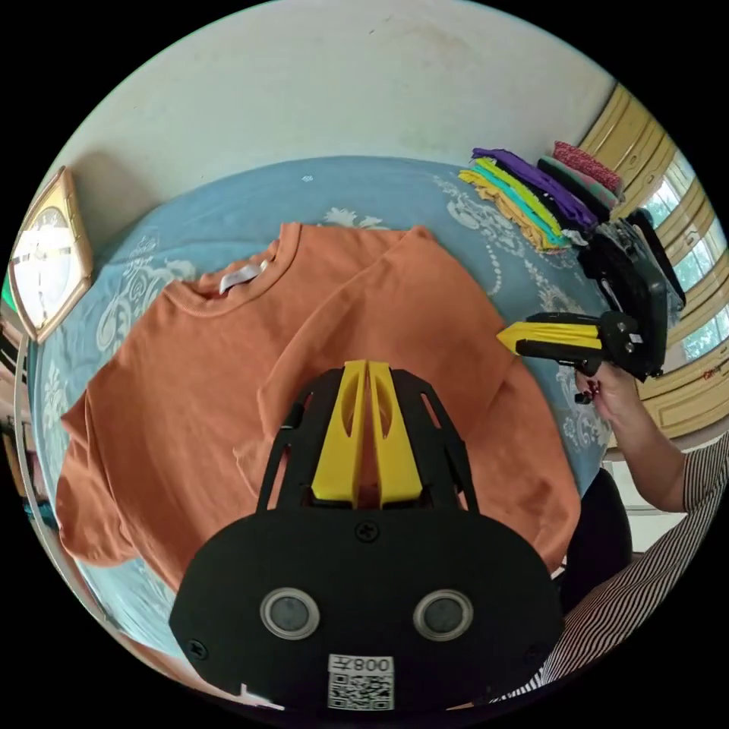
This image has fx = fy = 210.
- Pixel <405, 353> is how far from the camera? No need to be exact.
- 23 centimetres.
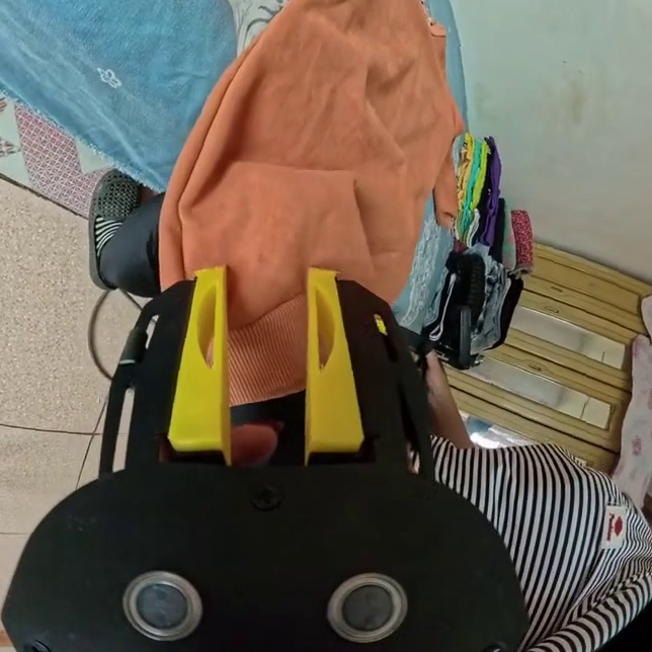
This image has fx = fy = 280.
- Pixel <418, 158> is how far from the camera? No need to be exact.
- 47 centimetres.
